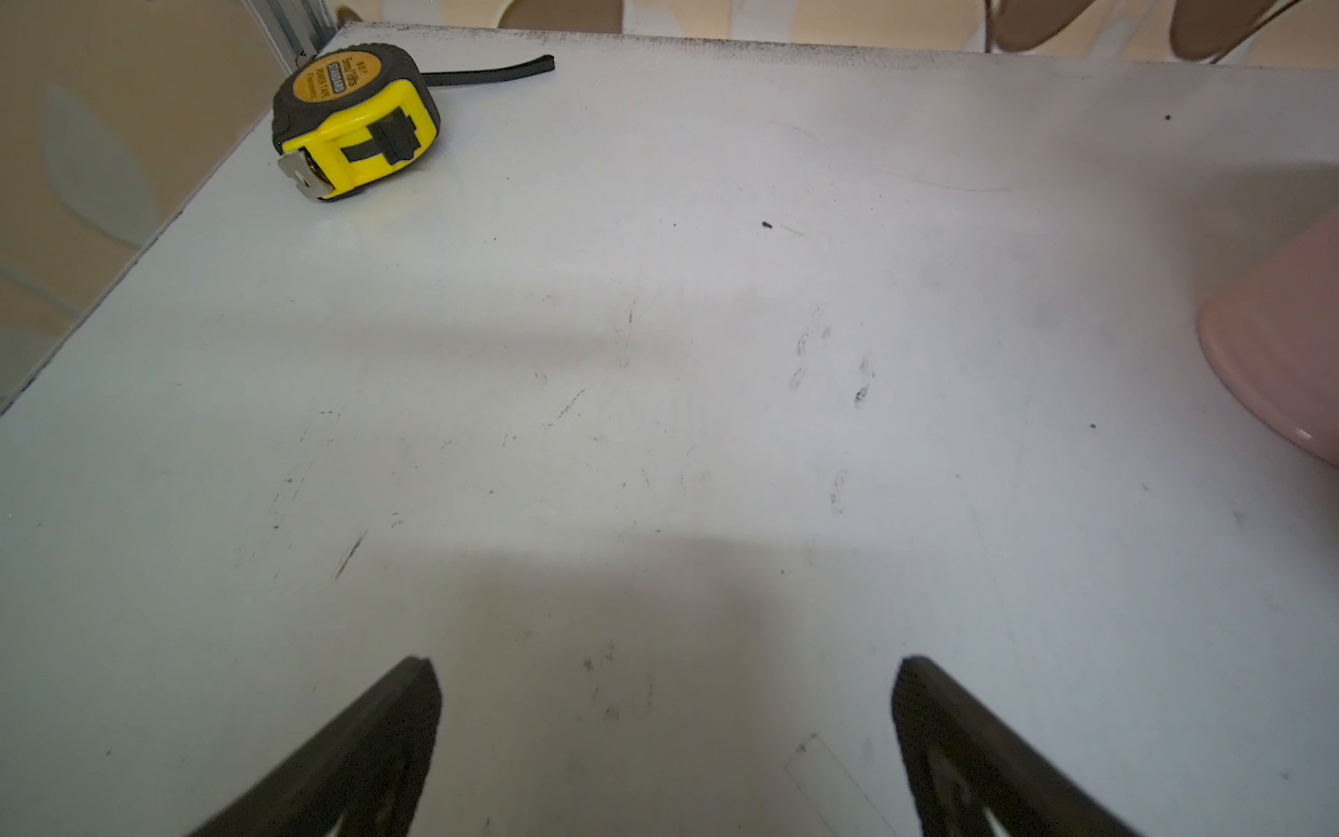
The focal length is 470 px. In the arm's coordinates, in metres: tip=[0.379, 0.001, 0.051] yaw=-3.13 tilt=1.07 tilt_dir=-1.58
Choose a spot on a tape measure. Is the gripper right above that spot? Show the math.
Tape measure: at (356, 119)
Spot straight below the gripper: (662, 701)
Offset right in the image ≈ -0.138 m
Offset up in the image ≈ 0.210 m
Image right, in the arm's axes = (cos(yaw), sin(yaw)) = (cos(-3.13), sin(-3.13)) = (-1.000, -0.012)
Image up, in the arm's axes = (-sin(yaw), cos(yaw)) = (0.012, -1.000)
Move = offset right × image right + offset up × image up = -0.138 × (-1.000, -0.012) + 0.210 × (0.012, -1.000) = (0.141, -0.208) m
New position = tip + move = (0.379, 0.001) + (0.141, -0.208) = (0.520, -0.207) m
Length of the move = √(0.141² + (-0.208)²) = 0.251 m
Lined up (within 0.02 m)? 0.251 ≥ 0.02, so no
